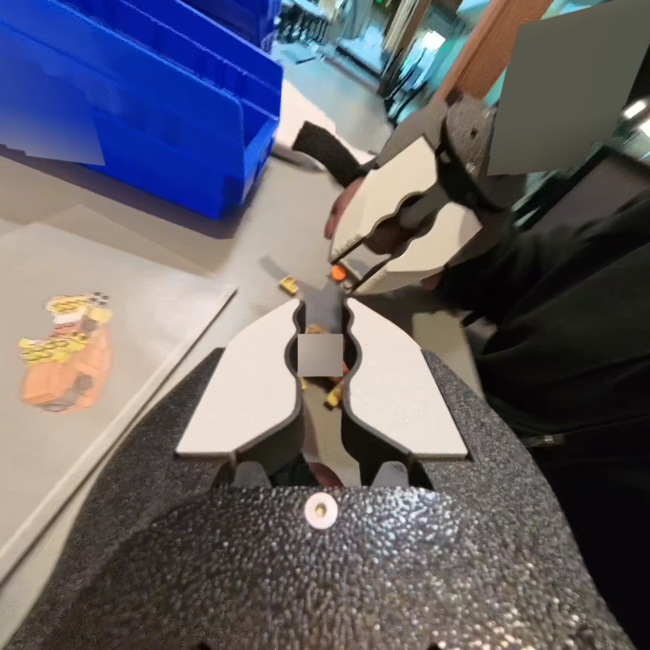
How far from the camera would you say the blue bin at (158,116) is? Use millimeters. Approx. 195 mm
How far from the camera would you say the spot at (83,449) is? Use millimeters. Approx. 122 mm
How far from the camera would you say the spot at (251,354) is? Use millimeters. Approx. 91 mm
